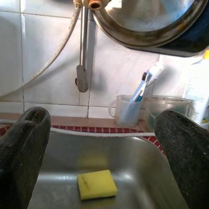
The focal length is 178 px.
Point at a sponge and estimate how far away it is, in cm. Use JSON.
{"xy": [97, 184], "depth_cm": 45.4}
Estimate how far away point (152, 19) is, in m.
0.39
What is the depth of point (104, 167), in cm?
50.3
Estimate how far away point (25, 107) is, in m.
0.51
